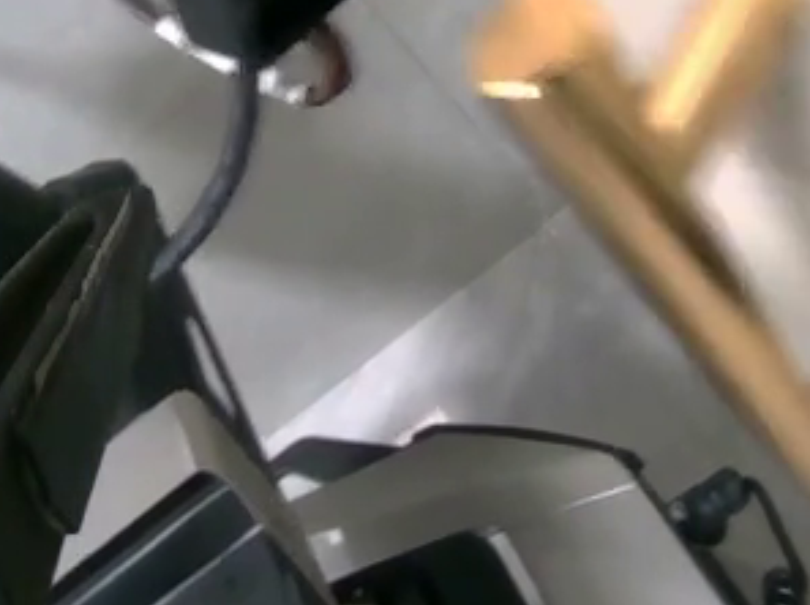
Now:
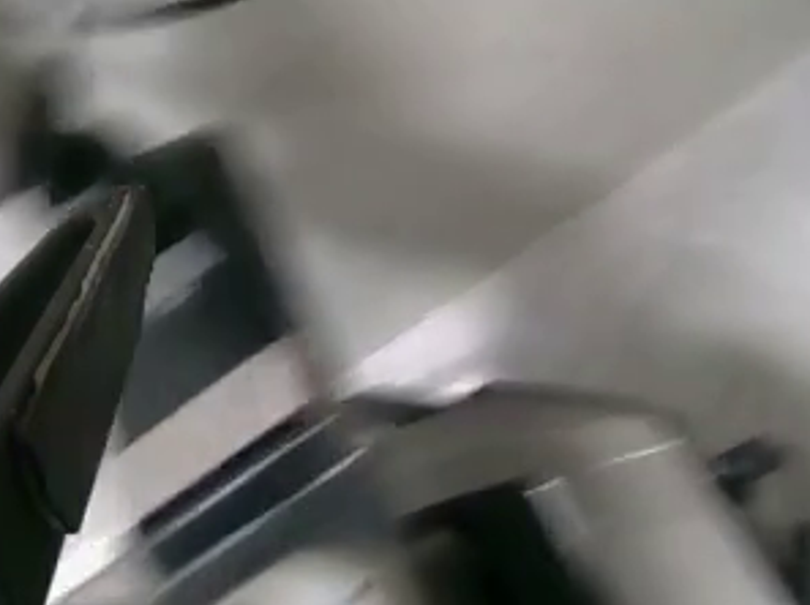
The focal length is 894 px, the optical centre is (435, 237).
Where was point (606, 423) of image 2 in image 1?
[565, 459]
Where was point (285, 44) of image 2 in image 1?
[186, 63]
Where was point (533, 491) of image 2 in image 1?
[481, 536]
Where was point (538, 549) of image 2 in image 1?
[490, 601]
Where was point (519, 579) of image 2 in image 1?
out of view
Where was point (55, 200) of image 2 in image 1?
out of view
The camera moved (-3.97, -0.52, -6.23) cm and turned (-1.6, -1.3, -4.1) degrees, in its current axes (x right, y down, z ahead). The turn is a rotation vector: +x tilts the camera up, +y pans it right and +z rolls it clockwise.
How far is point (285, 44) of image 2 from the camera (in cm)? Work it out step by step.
Match in image 1: (186, 63)
Lens distortion: small
Corrected for the turn = (186, 63) rotated by (1.6, 1.3, 4.1) degrees = (220, 21)
Disparity in x = 220 − 285 = -65 px
Pixels from centre = 220 − 435 = -215 px
Depth = (focal length × move right − pixels from centre × move ahead) ÷ disparity = (894 × (-3.97) − (-215) × (-6.23)) ÷ (-65) = (-3549.18 − 1339.45) ÷ (-65) = -4888.63 ÷ (-65) = 75.2 cm
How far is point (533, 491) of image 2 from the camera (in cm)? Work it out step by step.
Match in image 1: (481, 536)
Lens distortion: small
Corrected for the turn = (481, 536) rotated by (1.6, 1.3, 4.1) degrees = (480, 512)
Disparity in x = 480 − 533 = -53 px
Pixels from centre = 480 − 435 = 45 px
Depth = (focal length × move right − pixels from centre × move ahead) ÷ disparity = (894 × (-3.97) − 45 × (-6.23)) ÷ (-53) = (-3549.18 − (-280.35)) ÷ (-53) = -3268.83 ÷ (-53) = 61.7 cm
